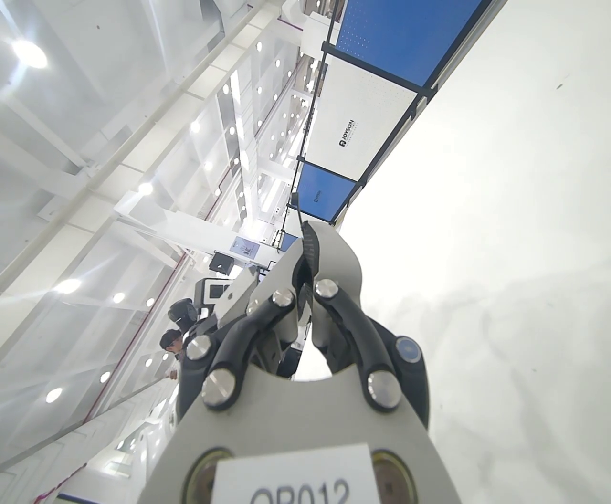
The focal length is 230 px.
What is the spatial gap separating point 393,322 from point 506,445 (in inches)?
5.29

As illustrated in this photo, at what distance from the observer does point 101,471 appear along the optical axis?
12.646ft

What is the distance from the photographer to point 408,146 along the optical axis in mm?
403

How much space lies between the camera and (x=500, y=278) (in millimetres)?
144

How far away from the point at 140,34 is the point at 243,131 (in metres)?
2.436

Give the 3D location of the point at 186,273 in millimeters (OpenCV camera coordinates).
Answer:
(-3360, 885, 5784)

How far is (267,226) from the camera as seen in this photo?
6.228m

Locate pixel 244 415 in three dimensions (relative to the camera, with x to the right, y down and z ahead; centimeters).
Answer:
(-1.7, 4.4, 5.3)

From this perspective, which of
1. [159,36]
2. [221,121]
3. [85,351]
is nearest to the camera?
[159,36]

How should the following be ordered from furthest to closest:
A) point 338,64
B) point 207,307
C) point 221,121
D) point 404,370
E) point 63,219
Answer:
point 221,121 → point 63,219 → point 338,64 → point 207,307 → point 404,370

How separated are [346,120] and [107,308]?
5.557m

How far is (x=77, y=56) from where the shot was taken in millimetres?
2835

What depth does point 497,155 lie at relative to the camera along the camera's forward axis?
0.610ft

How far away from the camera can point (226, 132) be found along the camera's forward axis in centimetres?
552.5

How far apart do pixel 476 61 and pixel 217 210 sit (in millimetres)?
6283

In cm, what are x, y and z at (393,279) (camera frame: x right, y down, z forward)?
(10.6, 4.9, 27.6)

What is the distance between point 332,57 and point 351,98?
0.402 meters

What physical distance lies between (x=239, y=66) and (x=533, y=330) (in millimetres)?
6342

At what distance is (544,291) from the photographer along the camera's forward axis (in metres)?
0.118

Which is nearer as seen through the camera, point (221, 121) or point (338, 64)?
point (338, 64)

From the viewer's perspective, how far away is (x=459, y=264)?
182mm

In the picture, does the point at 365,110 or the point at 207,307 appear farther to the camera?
the point at 365,110
